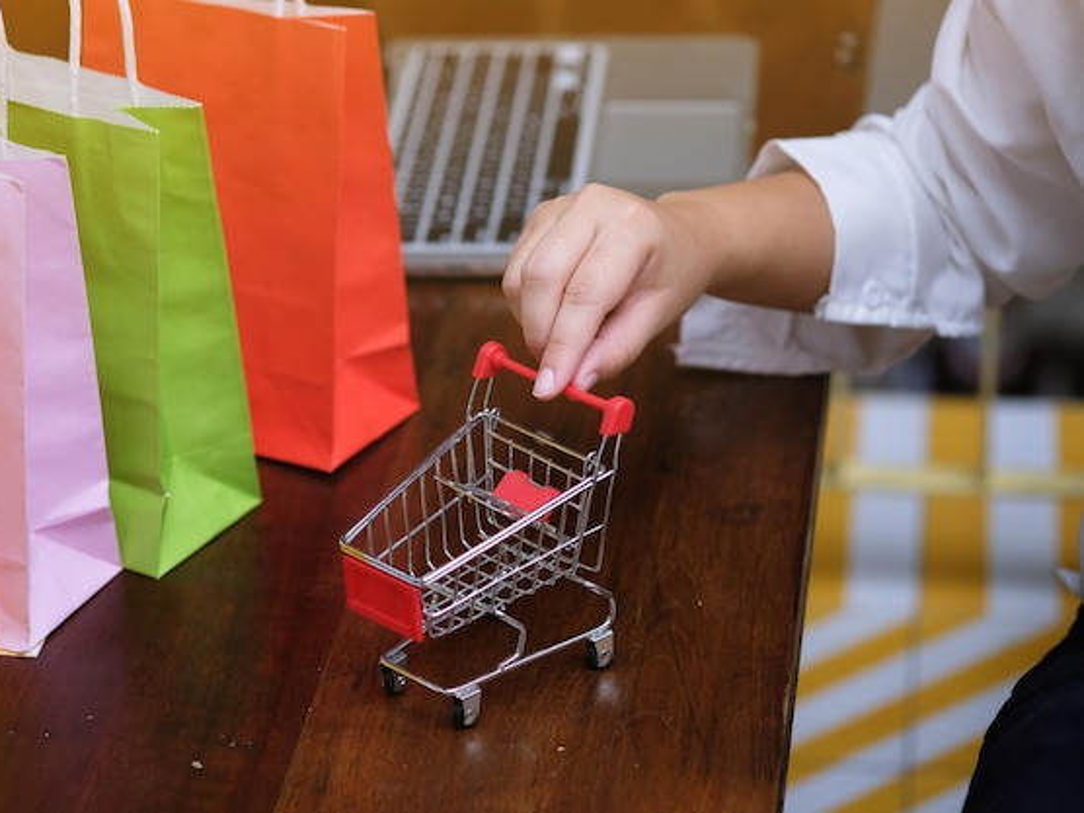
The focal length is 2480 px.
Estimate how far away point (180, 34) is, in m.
1.082
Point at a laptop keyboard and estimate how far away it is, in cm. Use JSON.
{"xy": [488, 141], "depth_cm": 137.8}
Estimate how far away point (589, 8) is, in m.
1.501
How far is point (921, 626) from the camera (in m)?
1.778
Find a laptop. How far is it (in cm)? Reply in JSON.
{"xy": [554, 129], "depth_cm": 137.9}
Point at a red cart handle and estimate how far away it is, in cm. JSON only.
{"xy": [607, 406], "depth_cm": 97.4}
